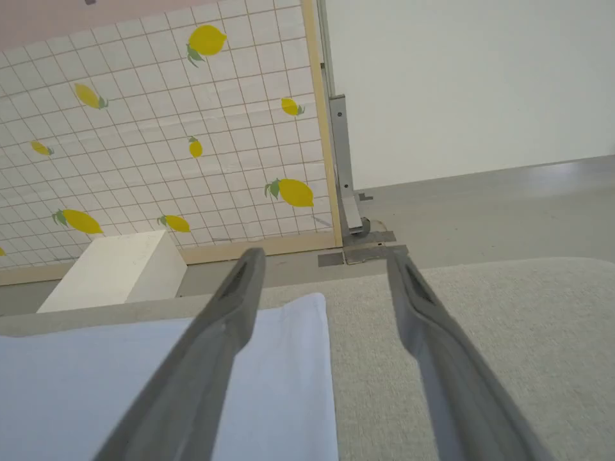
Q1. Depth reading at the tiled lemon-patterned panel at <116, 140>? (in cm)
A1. The depth is 72.2 centimeters.

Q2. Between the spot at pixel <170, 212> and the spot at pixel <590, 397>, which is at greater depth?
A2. The spot at pixel <170, 212> is further.

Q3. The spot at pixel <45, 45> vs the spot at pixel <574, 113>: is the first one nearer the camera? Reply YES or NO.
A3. YES.

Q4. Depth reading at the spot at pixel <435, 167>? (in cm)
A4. It's 96.4 centimeters away.

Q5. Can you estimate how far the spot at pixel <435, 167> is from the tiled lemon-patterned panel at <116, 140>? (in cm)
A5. About 87.1 centimeters.

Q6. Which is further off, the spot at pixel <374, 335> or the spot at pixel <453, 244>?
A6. That's the spot at pixel <453, 244>.

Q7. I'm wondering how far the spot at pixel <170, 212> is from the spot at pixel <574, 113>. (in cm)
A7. Roughly 115.9 centimeters.

